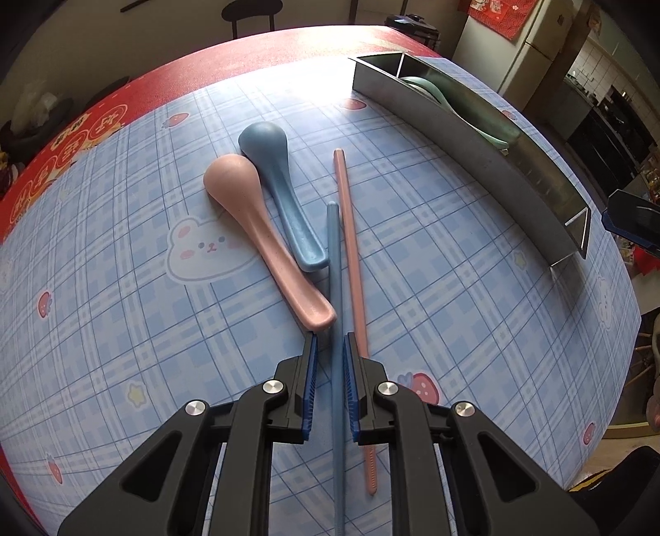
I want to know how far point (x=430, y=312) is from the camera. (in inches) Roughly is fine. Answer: 5 inches.
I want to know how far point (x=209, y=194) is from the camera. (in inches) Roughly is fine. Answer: 6 inches.
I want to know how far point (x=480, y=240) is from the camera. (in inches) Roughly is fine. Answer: 6 inches.
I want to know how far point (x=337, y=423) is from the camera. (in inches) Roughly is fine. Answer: 4 inches.
